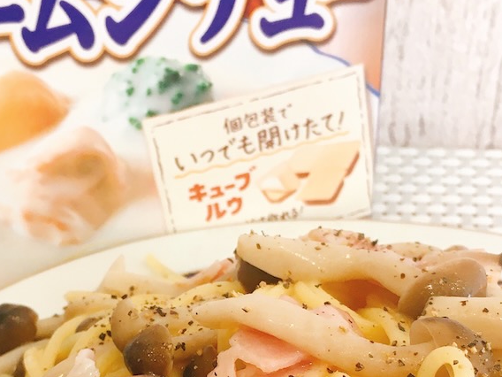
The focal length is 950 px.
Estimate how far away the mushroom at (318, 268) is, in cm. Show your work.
Edge pixels: (236, 247), (421, 274)
Physical size ≈ 3.1 cm
Size in pixels = sqrt((421 - 236)^2 + (274 - 247)^2) = 187 px
Depth = focal length * physical size / size in pixels = 950 * 3.1 / 187 = 15.7 cm
